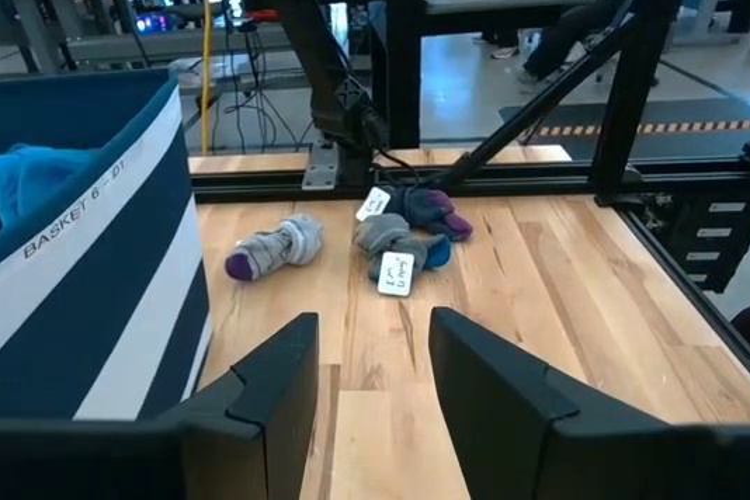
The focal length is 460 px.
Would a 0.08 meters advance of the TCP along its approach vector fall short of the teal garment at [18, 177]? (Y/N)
Y
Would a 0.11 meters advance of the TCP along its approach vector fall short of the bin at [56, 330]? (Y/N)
N
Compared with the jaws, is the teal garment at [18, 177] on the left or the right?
left
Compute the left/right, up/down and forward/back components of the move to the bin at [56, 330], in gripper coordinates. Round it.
left by 5 inches, then down by 2 inches, then forward by 3 inches
